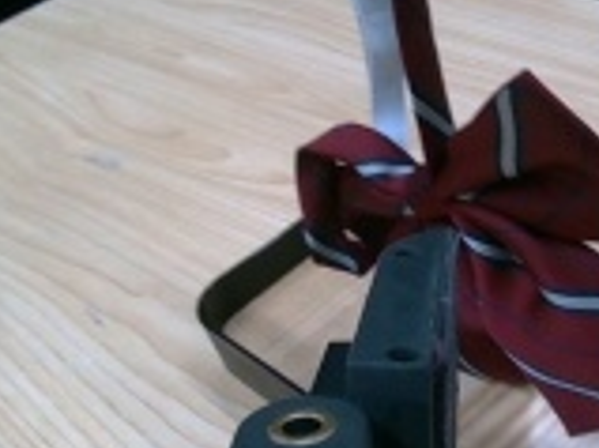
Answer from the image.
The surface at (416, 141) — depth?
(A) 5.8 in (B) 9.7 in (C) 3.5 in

(B) 9.7 in

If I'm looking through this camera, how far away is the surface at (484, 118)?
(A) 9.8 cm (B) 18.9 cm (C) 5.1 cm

(B) 18.9 cm

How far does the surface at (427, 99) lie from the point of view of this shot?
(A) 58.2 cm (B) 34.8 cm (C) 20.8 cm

(C) 20.8 cm

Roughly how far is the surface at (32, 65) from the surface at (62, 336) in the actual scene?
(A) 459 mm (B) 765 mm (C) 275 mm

(C) 275 mm

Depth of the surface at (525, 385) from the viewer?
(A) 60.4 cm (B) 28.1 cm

(B) 28.1 cm

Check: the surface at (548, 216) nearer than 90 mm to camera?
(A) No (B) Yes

(A) No

